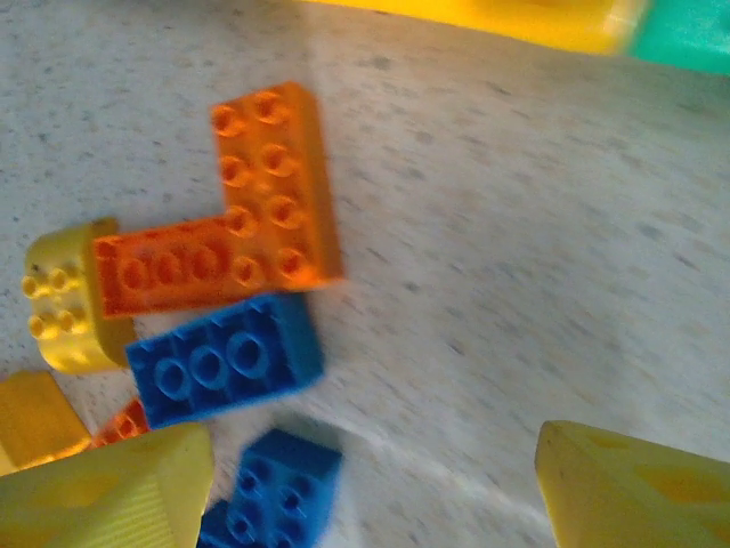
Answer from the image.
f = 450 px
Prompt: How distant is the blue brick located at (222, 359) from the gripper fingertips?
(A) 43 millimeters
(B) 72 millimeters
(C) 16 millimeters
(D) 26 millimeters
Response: (B) 72 millimeters

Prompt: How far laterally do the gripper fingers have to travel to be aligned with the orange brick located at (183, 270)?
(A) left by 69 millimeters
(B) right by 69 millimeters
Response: (A) left by 69 millimeters

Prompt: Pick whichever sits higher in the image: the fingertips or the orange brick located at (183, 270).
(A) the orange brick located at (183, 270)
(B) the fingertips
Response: (A) the orange brick located at (183, 270)

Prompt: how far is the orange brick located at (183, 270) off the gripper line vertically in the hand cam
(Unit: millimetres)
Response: up by 3 millimeters

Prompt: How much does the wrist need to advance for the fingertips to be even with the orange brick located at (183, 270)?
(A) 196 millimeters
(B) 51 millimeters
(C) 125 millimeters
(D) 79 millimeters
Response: (D) 79 millimeters

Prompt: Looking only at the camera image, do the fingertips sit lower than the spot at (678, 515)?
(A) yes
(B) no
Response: (B) no

